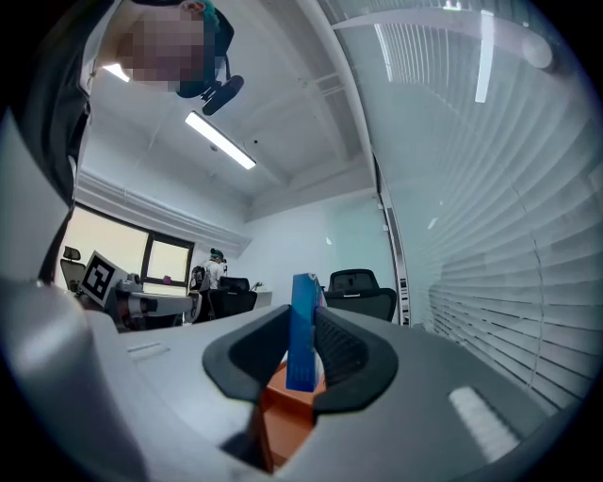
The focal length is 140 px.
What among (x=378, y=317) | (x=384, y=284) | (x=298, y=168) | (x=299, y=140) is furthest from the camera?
(x=298, y=168)

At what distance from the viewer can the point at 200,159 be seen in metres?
2.372

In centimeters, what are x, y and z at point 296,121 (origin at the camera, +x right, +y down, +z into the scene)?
(-12.3, -196.4, 201.4)

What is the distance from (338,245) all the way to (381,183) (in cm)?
109.6

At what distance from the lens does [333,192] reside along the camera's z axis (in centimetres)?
248.8

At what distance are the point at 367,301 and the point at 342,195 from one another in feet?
6.405

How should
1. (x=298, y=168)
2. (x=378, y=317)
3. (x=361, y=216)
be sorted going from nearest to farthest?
(x=378, y=317) → (x=361, y=216) → (x=298, y=168)

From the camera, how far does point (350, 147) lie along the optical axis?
8.147ft

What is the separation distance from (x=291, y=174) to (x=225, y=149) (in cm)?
168.9

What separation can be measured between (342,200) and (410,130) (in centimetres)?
198.9

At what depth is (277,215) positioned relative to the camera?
3.022m

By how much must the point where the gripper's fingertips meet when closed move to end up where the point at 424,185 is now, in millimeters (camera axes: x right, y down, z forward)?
(430, -234, 286)

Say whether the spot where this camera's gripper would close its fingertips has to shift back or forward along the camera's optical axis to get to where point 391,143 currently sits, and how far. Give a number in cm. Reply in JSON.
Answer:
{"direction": "forward", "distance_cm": 50.0}

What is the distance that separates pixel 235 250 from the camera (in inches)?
130.46

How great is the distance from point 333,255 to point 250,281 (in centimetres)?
189.3

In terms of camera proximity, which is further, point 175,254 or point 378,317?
point 175,254

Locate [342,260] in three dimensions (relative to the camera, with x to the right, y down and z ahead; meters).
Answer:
(0.567, 0.333, 2.014)

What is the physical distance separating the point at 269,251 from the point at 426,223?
104.54 inches

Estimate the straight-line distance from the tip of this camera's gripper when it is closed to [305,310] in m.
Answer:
0.010

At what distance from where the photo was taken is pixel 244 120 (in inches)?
73.57

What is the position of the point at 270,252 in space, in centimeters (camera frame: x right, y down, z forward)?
(-65.8, 30.7, 280.0)

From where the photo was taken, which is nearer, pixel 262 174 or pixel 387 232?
pixel 387 232

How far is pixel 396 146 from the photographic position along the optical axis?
551mm

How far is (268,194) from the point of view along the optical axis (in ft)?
11.326

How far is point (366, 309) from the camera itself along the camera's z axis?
76.4 centimetres

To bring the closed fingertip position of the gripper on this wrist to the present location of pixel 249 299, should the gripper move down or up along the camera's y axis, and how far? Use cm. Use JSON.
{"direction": "down", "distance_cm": 62.4}

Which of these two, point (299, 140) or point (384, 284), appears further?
point (299, 140)
